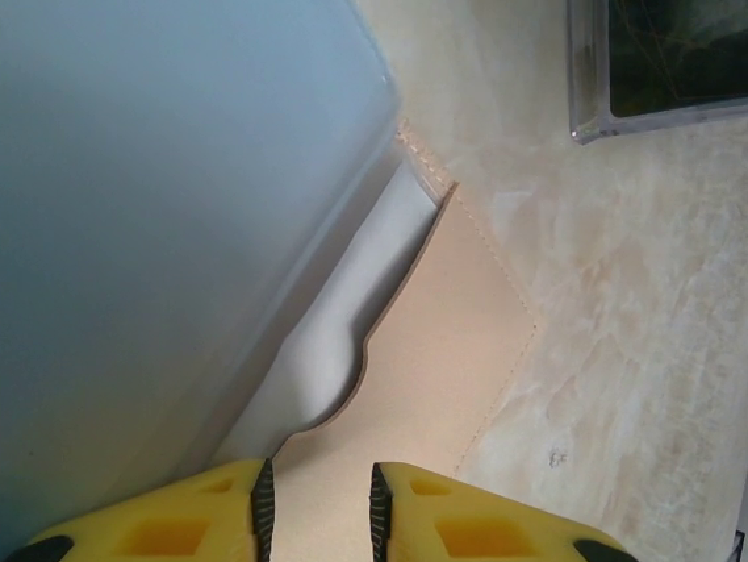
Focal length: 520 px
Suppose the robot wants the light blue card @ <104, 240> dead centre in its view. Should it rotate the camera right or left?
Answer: left
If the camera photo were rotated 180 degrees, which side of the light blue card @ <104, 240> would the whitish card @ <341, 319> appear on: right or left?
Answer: left
